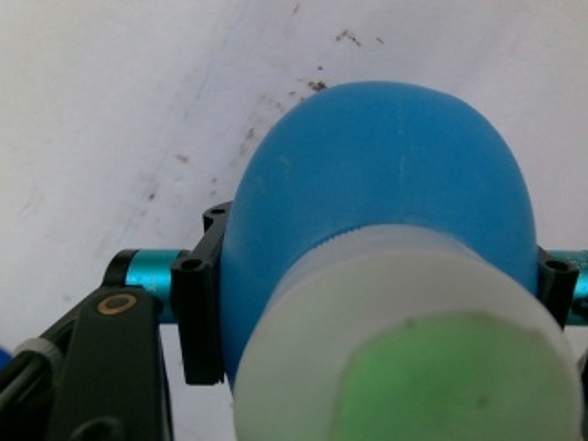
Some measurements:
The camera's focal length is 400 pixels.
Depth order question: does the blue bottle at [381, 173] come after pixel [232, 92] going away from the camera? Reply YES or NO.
NO
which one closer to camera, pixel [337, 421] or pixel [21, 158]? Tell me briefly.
That would be pixel [337, 421].
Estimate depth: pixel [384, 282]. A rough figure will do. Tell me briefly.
Maybe 61 mm.
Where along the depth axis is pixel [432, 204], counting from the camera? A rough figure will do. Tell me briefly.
About 86 mm from the camera.
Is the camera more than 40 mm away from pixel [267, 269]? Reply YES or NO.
YES
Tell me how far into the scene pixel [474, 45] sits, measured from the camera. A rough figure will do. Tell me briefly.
Approximately 223 mm.
